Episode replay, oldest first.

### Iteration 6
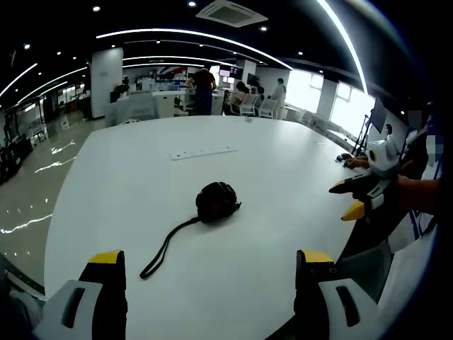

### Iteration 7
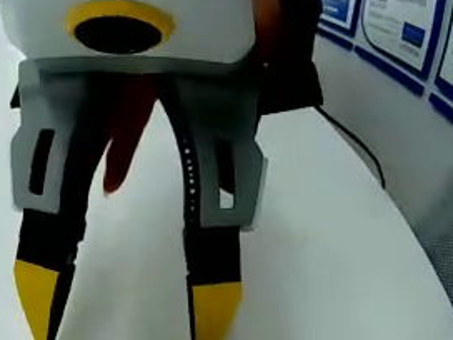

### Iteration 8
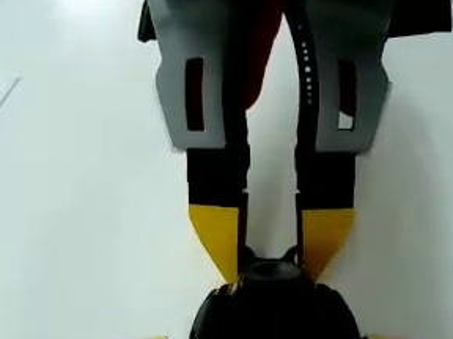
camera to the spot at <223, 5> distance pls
10.9 cm

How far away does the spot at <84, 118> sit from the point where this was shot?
25.4 cm

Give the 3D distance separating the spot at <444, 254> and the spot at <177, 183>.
16.2 cm

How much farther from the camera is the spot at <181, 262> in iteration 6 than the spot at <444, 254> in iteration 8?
9.9 cm

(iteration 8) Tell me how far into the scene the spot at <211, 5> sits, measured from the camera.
10.9 cm

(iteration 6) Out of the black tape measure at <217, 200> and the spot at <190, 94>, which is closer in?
The black tape measure at <217, 200>

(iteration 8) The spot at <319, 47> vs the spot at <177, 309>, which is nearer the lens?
The spot at <319, 47>

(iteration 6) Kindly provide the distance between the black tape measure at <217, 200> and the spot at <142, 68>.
734.6 cm

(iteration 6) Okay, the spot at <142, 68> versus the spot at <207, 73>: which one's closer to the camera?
The spot at <207, 73>

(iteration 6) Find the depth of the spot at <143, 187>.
39.7 cm

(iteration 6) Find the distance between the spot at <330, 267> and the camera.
6.3 cm

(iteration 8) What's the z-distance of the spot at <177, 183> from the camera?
20.2 cm

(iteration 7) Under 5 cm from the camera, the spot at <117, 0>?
No

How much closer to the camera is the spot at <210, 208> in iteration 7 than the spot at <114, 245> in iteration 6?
10.5 cm

